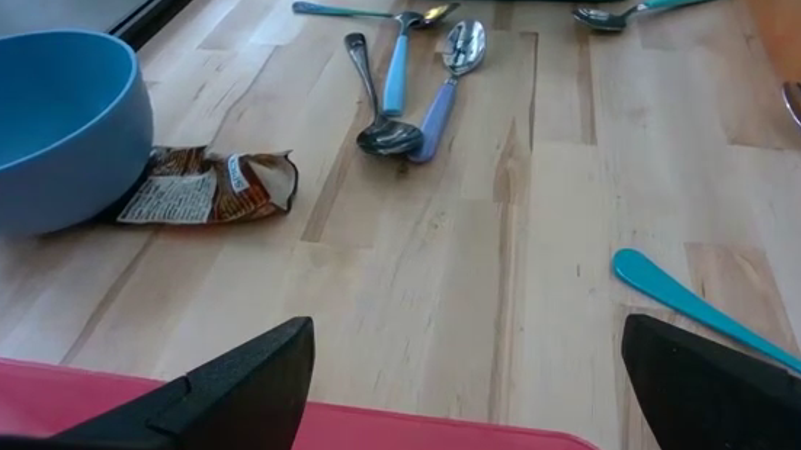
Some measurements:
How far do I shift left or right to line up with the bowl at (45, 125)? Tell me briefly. Roughly 27.5 cm left.
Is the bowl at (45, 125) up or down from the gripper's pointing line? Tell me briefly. The gripper should go up.
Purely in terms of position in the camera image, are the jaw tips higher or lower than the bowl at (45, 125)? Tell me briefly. The jaw tips are lower in the camera image.
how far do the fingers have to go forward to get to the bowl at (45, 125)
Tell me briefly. Around 23.6 cm forward.
